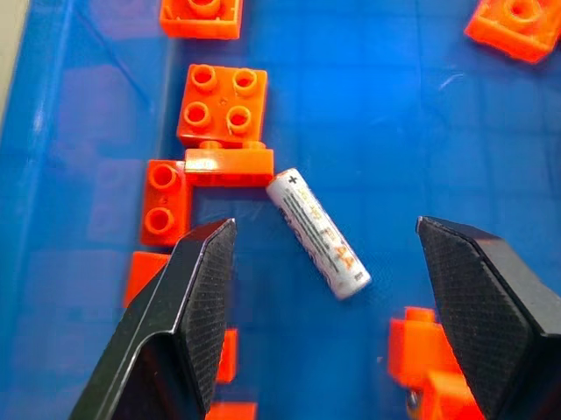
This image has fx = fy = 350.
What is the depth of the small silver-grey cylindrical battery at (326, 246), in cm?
12.7
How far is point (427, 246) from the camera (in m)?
0.098
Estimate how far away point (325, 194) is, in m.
0.139
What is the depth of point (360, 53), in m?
0.154
